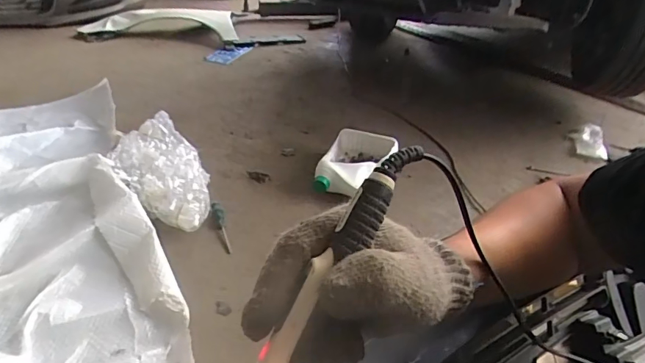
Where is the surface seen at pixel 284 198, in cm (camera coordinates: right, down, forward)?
(-11.9, 5.4, 141.5)

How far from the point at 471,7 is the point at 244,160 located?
102.3cm

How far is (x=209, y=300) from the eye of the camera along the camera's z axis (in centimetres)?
99.2

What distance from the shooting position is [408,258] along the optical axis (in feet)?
0.764

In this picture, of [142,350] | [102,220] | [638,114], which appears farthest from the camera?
[638,114]

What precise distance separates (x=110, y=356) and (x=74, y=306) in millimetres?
162

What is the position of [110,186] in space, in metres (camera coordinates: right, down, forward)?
(-0.583, 0.013, 1.235)

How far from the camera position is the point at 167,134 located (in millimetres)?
1558

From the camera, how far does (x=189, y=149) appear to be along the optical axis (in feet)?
4.671

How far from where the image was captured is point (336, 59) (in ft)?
8.417

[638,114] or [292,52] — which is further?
[292,52]

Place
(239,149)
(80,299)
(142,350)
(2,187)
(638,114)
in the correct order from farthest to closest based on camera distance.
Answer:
(638,114), (239,149), (2,187), (80,299), (142,350)

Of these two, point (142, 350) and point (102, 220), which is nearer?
point (142, 350)

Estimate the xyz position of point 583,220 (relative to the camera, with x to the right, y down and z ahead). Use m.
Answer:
(0.228, 0.034, 0.392)

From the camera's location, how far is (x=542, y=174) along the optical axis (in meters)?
1.593

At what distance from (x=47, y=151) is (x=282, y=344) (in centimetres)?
158.9

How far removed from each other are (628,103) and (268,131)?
1744 mm

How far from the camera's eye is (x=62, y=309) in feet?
3.081

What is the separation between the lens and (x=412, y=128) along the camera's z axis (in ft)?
6.106

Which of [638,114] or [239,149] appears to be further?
[638,114]

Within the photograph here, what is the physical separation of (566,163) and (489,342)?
1493 millimetres

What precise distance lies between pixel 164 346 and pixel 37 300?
0.296 m

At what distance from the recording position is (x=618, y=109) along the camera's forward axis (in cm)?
211.5
